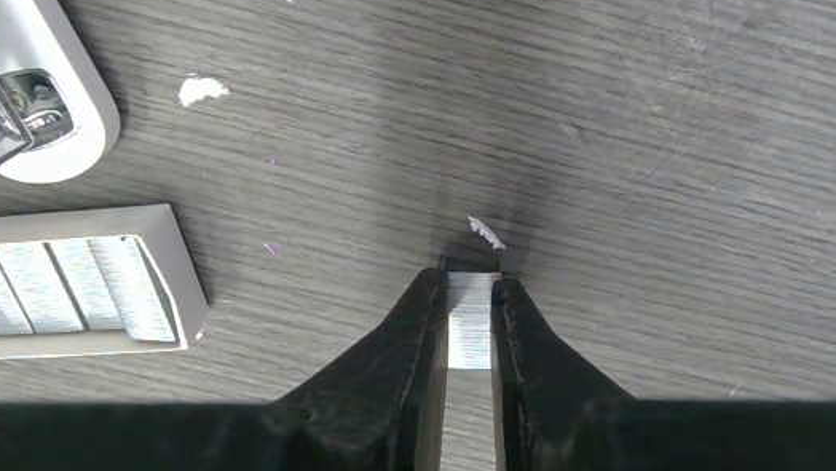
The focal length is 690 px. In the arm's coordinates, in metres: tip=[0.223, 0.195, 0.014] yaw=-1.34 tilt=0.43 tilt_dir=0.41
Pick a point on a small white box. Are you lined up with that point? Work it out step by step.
Small white box: at (2, 241)
Spot straight below the gripper: (470, 277)
Offset right in the picture ≈ -0.095 m
Offset up in the picture ≈ 0.012 m
Picture right, in the arm's axes = (cos(yaw), sin(yaw)) = (cos(-1.34), sin(-1.34)) = (0.229, -0.973)
Picture up, in the arm's axes = (-sin(yaw), cos(yaw)) = (0.973, 0.229)
Move = offset right × picture right + offset up × picture up = -0.095 × (0.229, -0.973) + 0.012 × (0.973, 0.229) = (-0.010, 0.095) m
Target = tip + move = (0.223, 0.195) + (-0.010, 0.095) = (0.213, 0.290) m
Length of the move = √((-0.010)² + 0.095²) = 0.096 m
Lined up (within 0.02 m)? 0.096 ≥ 0.02, so no
